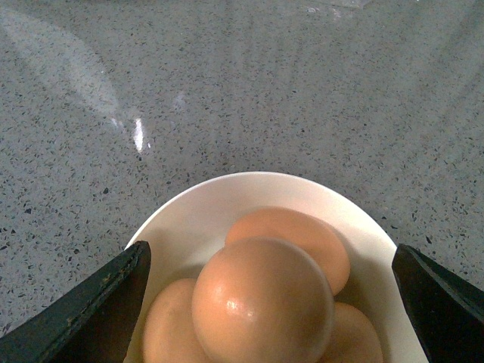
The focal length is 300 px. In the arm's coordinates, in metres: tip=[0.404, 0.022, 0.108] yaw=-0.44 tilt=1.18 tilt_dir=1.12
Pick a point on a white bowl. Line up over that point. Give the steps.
White bowl: pixel (185, 231)
Where the gripper would land: (265, 252)
Gap right in the image: about -0.034 m
Gap up in the image: about 0.025 m
Image right, in the arm's axes = (cos(yaw), sin(yaw)) = (cos(-0.44), sin(-0.44)) = (0.905, -0.426)
Image up, in the arm's axes = (-sin(yaw), cos(yaw)) = (0.426, 0.905)
Move = gap right * image right + gap up * image up = -0.034 * (0.905, -0.426) + 0.025 * (0.426, 0.905) = (-0.020, 0.037) m
New position = tip + move = (0.404, 0.022) + (-0.020, 0.037) = (0.384, 0.059) m
Length of the move = sqrt((-0.020)^2 + 0.037^2) = 0.042 m
Lined up before the move (within 0.02 m)? 0.042 >= 0.02, so no
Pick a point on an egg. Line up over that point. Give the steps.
Egg: pixel (308, 232)
Where the gripper would land: (265, 252)
Gap right in the image: about 0.021 m
Gap up in the image: about 0.020 m
Image right, in the arm's axes = (cos(yaw), sin(yaw)) = (cos(-0.44), sin(-0.44)) = (0.905, -0.426)
Image up, in the arm's axes = (-sin(yaw), cos(yaw)) = (0.426, 0.905)
Move = gap right * image right + gap up * image up = 0.021 * (0.905, -0.426) + 0.020 * (0.426, 0.905) = (0.028, 0.009) m
New position = tip + move = (0.404, 0.022) + (0.028, 0.009) = (0.432, 0.031) m
Length of the move = sqrt(0.028^2 + 0.009^2) = 0.029 m
Lined up before the move (within 0.02 m)? 0.029 >= 0.02, so no
